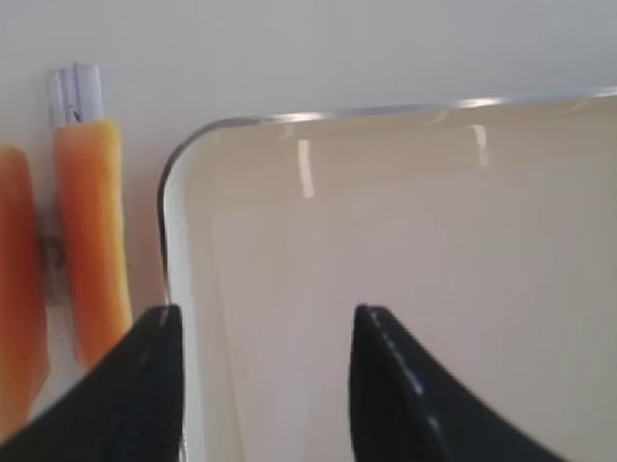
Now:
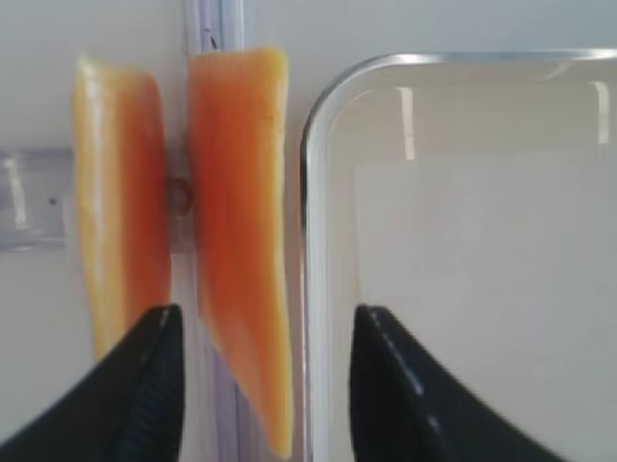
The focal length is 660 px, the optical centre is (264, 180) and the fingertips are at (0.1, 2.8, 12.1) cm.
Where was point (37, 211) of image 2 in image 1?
out of view
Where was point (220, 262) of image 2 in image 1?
[82, 308]
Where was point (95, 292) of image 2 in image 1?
out of view
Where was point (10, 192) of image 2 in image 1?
out of view
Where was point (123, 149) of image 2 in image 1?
out of view
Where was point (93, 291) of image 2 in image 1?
out of view
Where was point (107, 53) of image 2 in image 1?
out of view
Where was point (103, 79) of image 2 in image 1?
out of view
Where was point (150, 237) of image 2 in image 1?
[20, 293]
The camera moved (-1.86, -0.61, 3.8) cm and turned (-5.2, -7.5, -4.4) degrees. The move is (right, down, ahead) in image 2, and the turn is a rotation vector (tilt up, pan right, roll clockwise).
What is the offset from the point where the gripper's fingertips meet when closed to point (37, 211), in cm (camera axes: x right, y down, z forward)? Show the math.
In image 1: out of view, so can't triangulate
Depth by eye ≈ 22.6 cm
Right of the camera = (x - centre x) · depth / focal length = (37 - 264) · 22.6 / 660 = -7.8 cm
Down from the camera = (y - centre y) · depth / focal length = (211 - 180) · 22.6 / 660 = 1.1 cm
Offset = (right, down, depth) - fingertips = (-7.8, 1.1, 22.6) - (0.1, 2.8, 12.1) = (-7.9, -1.7, 10.5) cm
Between the fingers? no
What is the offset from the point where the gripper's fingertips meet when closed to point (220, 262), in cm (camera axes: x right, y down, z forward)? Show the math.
In image 1: (82, 308)
Lens distortion: small
Without the rotation = (82, 308) rotated by (5.2, 7.5, 4.4) degrees = (167, 234)
Parallax in x = 167 - 220 = -53 px
Pixels from centre = 167 - 264 = -97 px
Depth = (focal length · move right - pixels from centre · move ahead) / parallax = (660 · (-1.86) - (-97) · 3.8) / (-53) = (-1227.6 - (-368.6)) / (-53) = -859 / (-53) = 16.2 cm
Right of the camera = (x - centre x) · depth / focal length = (220 - 264) · 16.2 / 660 = -1.1 cm
Down from the camera = (y - centre y) · depth / focal length = (262 - 180) · 16.2 / 660 = 2.0 cm
Offset = (right, down, depth) - fingertips = (-1.1, 2.0, 16.2) - (0.1, 2.8, 12.1) = (-1.2, -0.8, 4.1) cm
Between the fingers? no
